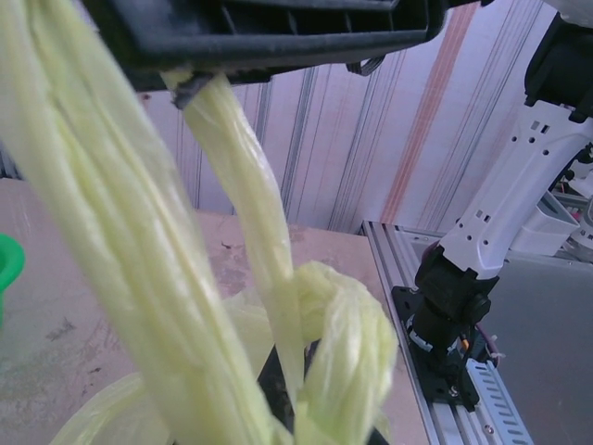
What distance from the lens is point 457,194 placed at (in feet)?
2.476

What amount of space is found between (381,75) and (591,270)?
25.49 inches

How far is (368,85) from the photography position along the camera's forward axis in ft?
2.110

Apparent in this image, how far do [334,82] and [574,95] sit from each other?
1.250ft

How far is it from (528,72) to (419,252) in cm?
41.5

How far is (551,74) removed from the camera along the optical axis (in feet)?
1.130

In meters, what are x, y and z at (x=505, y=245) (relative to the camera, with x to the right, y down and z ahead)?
(0.240, 0.028, 0.405)

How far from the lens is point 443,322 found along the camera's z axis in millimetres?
464

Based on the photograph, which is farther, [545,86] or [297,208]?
[297,208]

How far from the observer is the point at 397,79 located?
63.8 cm

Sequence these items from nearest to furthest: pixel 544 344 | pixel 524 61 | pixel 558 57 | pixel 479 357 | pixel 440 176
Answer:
pixel 558 57
pixel 479 357
pixel 544 344
pixel 524 61
pixel 440 176

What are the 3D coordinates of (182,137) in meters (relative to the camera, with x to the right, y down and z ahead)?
(-0.210, -0.158, 0.689)

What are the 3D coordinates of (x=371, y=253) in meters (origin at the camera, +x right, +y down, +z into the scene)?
(0.148, 0.063, 0.685)

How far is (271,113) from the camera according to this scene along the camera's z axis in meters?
0.667

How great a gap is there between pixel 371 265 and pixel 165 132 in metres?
0.458

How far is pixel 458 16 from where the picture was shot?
0.588 meters

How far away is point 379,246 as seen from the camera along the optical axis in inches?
28.00

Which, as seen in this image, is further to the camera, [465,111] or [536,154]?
[465,111]

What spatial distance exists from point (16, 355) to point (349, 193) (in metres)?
0.590

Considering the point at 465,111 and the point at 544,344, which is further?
the point at 465,111

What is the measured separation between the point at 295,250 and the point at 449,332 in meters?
0.283

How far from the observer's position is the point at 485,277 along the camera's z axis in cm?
41.5

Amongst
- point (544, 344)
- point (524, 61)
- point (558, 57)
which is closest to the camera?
point (558, 57)
